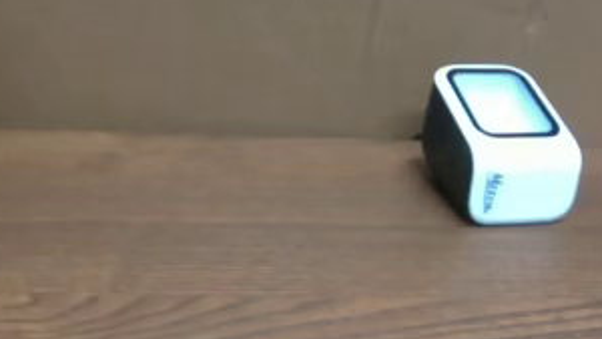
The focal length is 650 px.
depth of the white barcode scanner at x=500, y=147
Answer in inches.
about 18.7 inches
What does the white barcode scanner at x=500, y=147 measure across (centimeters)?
about 11.6 centimeters
